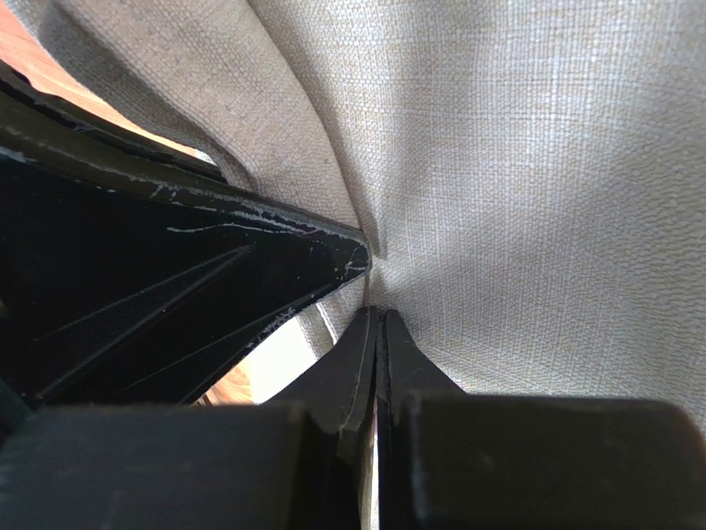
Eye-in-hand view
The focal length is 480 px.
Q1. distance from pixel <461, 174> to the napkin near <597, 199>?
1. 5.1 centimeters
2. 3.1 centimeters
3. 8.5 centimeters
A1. 2

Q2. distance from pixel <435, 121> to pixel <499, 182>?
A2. 2.1 centimeters

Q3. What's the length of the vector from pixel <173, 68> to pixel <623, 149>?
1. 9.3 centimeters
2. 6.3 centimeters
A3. 1

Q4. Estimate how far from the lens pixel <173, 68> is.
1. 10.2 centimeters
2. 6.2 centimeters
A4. 1

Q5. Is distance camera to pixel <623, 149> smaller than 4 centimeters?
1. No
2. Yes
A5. 1

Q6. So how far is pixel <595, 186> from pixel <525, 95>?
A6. 2.3 centimeters

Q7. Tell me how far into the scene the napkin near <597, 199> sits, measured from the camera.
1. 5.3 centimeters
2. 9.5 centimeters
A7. 2

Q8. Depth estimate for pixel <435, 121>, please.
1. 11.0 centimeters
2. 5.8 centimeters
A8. 1

